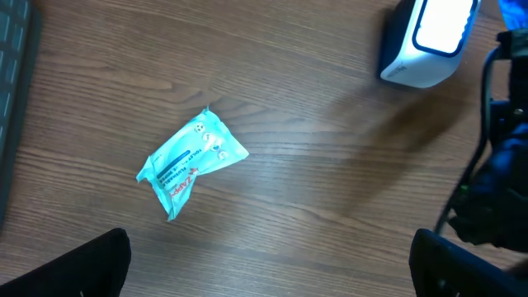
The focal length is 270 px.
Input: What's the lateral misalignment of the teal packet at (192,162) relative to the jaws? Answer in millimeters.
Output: Close to 88mm left.
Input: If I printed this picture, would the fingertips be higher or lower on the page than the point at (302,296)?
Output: The fingertips are higher in the picture.
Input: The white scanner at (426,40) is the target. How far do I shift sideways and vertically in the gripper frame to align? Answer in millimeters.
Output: You'd move 210mm right and 47mm up.
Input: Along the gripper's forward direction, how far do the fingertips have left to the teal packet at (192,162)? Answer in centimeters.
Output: About 21.5cm, forward only.
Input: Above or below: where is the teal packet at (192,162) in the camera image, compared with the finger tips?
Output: In the camera image, the teal packet at (192,162) is above the finger tips.
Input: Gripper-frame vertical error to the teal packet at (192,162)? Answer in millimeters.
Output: It's 86mm down in the gripper's frame.
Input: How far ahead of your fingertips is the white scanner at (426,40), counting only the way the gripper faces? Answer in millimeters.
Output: 302mm or so.
